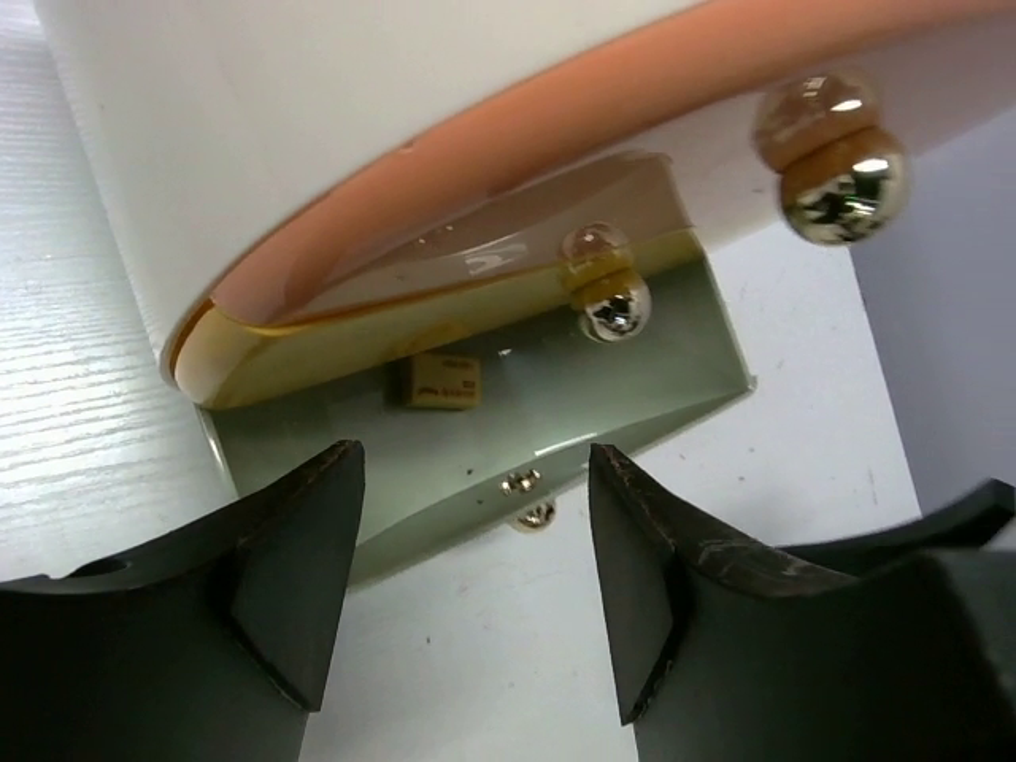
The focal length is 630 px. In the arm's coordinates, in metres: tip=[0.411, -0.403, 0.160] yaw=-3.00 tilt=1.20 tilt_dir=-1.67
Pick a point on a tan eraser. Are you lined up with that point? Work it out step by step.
Tan eraser: at (440, 383)
Spot straight below the gripper: (314, 493)
Error right in the picture ≈ 0.040 m
Error up in the picture ≈ 0.045 m
Picture right, in the arm's axes = (cos(yaw), sin(yaw)) = (cos(-3.00), sin(-3.00)) = (-0.990, -0.141)
Picture up, in the arm's axes = (-sin(yaw), cos(yaw)) = (0.141, -0.990)
Move = error right × picture right + error up × picture up = 0.040 × (-0.990, -0.141) + 0.045 × (0.141, -0.990) = (-0.033, -0.050) m
New position = tip + move = (0.411, -0.403) + (-0.033, -0.050) = (0.378, -0.453) m
Distance to move = √((-0.033)² + (-0.050)²) = 0.060 m
Lined up (within 0.02 m)? 0.060 ≥ 0.02, so no
